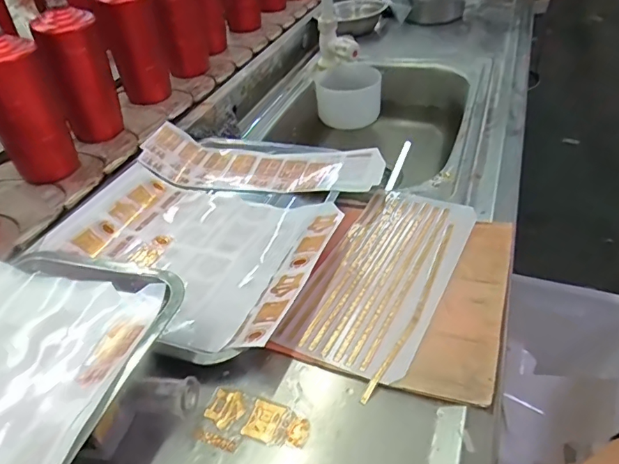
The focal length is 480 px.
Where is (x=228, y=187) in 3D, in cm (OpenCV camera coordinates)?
(-10.7, -6.0, 63.8)

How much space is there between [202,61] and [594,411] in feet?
3.448

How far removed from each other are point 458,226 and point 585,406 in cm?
73.3

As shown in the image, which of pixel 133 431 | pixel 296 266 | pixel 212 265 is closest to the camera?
pixel 133 431

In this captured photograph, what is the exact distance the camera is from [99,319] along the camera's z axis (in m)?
0.416

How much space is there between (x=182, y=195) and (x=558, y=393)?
0.888 metres

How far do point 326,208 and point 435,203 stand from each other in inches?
5.13

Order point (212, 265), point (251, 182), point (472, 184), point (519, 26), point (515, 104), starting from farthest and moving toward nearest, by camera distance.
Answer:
point (519, 26), point (515, 104), point (251, 182), point (472, 184), point (212, 265)

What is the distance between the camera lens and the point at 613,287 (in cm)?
157.1

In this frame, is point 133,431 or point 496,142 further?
point 496,142

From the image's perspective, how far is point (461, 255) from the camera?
0.505 meters

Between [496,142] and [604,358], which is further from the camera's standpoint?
[604,358]

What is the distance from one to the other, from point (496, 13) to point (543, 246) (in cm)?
84.7

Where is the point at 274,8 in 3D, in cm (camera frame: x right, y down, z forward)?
(-8.2, -53.3, 114.5)

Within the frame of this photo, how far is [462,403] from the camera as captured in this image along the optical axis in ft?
1.201

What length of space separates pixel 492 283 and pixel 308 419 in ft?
0.707

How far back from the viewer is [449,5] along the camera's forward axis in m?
1.040

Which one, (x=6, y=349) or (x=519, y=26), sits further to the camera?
(x=519, y=26)

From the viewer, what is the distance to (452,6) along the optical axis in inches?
40.80

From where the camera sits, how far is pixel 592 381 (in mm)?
1002

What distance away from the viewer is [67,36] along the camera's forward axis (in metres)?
0.615

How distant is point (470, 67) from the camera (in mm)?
871

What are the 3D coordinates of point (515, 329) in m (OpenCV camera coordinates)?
(0.458, 0.218, 1.071)
